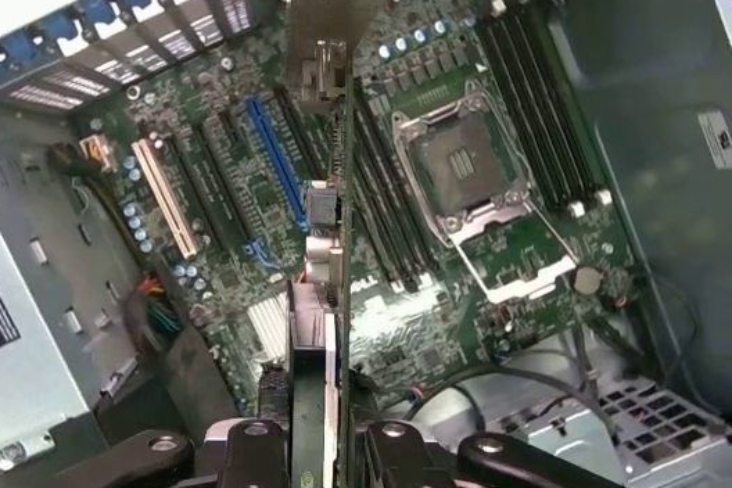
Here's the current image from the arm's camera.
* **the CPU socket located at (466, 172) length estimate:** 5.4 inches
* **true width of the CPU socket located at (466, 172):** 3.1 inches
